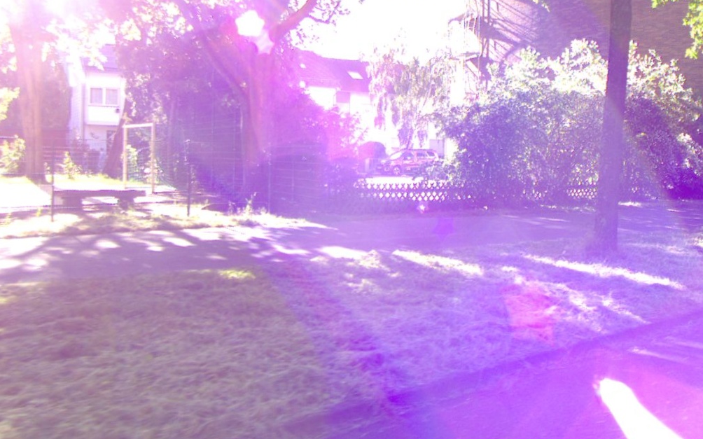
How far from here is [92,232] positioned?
1099 centimetres

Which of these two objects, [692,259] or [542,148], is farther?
[542,148]

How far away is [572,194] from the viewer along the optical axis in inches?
792

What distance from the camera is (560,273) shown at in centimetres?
794

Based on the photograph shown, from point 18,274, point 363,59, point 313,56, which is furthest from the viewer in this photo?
point 363,59

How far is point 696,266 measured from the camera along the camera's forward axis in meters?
8.63

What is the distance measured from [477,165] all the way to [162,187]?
1086cm

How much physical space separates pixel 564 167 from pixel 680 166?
523 cm

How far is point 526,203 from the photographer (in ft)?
62.0

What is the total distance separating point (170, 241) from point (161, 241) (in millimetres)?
125

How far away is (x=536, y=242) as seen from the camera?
1042cm

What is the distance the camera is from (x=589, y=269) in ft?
27.1

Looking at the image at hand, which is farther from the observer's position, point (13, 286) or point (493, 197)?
point (493, 197)

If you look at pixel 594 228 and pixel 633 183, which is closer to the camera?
pixel 594 228

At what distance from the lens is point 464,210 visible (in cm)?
1599

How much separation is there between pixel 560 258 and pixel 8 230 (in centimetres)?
796

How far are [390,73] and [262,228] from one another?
42.6m

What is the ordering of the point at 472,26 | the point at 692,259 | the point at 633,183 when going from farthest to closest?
1. the point at 472,26
2. the point at 633,183
3. the point at 692,259

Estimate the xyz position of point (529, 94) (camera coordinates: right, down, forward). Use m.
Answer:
(4.64, -3.15, 17.79)

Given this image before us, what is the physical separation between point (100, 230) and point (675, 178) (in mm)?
19527

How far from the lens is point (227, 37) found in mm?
22733

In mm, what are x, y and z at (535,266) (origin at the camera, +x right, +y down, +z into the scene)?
(2254, 546, 8463)

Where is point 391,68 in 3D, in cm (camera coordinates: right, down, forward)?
(307, -1111, 5243)
